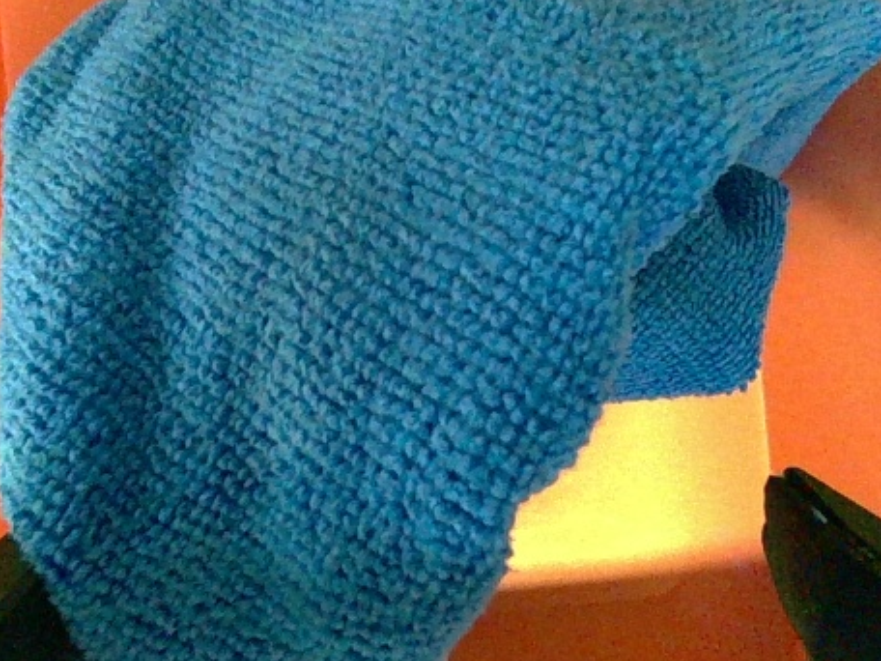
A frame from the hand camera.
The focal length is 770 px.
Is the blue towel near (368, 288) less than 2.6 inches from where the fingers end? True or false?
True.
